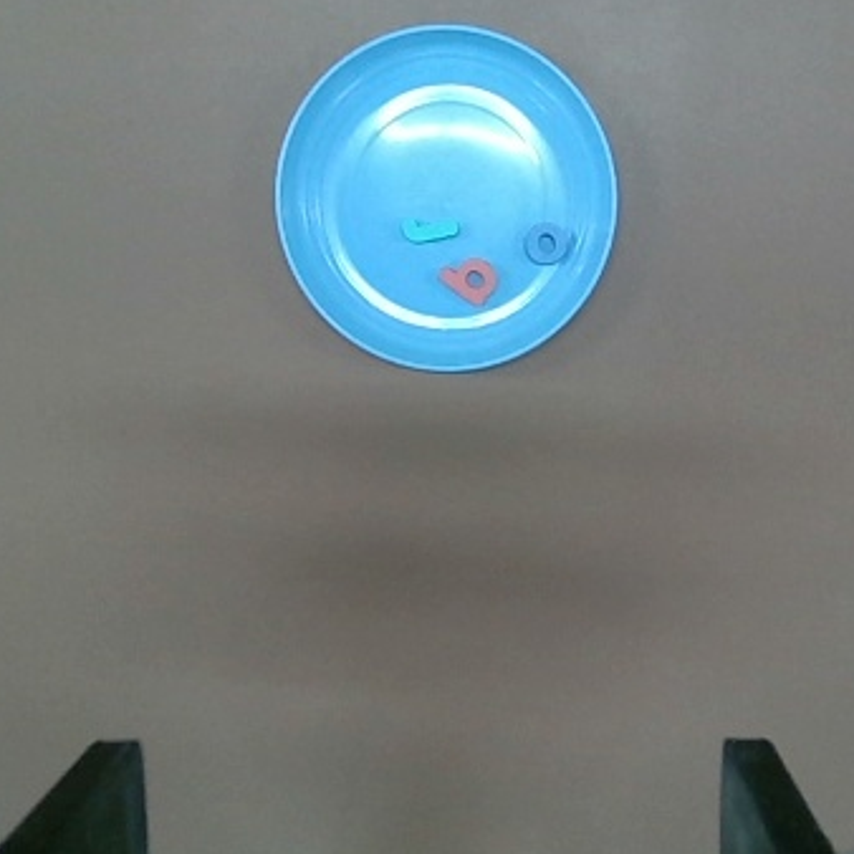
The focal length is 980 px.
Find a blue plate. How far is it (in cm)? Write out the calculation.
Pixel: (448, 200)
Endpoints: (447, 26), (447, 370)
Apparent span = 370 - 26 = 344 px
Actual span: about 19.7 cm
Distance = focal length * actual span / apparent span = 980 * 19.7 / 344 = 56.1 cm
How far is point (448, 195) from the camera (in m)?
0.583
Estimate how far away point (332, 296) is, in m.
0.582
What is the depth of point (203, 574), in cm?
63.3
